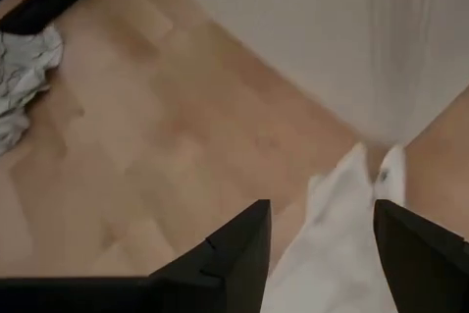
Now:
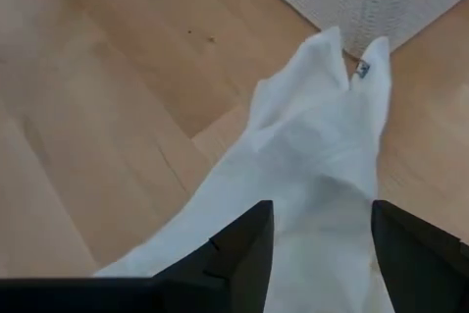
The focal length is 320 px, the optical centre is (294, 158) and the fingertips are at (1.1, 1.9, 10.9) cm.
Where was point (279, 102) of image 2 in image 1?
[325, 205]
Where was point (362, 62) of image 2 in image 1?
[381, 171]
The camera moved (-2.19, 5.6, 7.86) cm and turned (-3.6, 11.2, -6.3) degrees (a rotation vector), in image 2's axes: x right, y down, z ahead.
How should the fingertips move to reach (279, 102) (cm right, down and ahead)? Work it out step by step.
Same point in image 1: (325, 205)
Lens distortion: small
Without the rotation = (325, 205) rotated by (3.6, -11.2, 6.3) degrees = (258, 184)
Parallax in y = 184 - 102 = 82 px
Pixels from centre = 184 - 158 = 26 px
Depth = (focal length × move down - pixels from centre × move ahead) / parallax = (320 × 5.6 - 26 × 7.86) / 82 = (1792 - 204.36) / 82 = 1587.64 / 82 = 19.4 cm
Right of the camera = (x - centre x) × depth / focal length = (279 - 294) × 19.4 / 320 = -0.9 cm
Down from the camera = (y - centre y) × depth / focal length = (102 - 158) × 19.4 / 320 = -3.4 cm
Offset = (right, down, depth) - fingertips = (-0.9, -3.4, 19.4) - (1.1, 1.9, 10.9) = (-2.0, -5.3, 8.5) cm
If I closed now, would that point be between the fingertips? no
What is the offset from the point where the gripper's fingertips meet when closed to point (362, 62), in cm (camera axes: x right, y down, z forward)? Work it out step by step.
Same point in image 1: (381, 171)
Lens distortion: small
Without the rotation = (381, 171) rotated by (3.6, -11.2, 6.3) degrees = (316, 157)
Parallax in y = 157 - 62 = 95 px
Pixels from centre = 157 - 158 = -1 px
Depth = (focal length × move down - pixels from centre × move ahead) / parallax = (320 × 5.6 - (-1) × 7.86) / 95 = (1792 - (-7.86)) / 95 = 1799.86 / 95 = 18.9 cm
Right of the camera = (x - centre x) × depth / focal length = (362 - 294) × 18.9 / 320 = 4.0 cm
Down from the camera = (y - centre y) × depth / focal length = (62 - 158) × 18.9 / 320 = -5.7 cm
Offset = (right, down, depth) - fingertips = (4.0, -5.7, 18.9) - (1.1, 1.9, 10.9) = (2.9, -7.6, 8.0) cm
If I closed now, would that point be between the fingertips? no
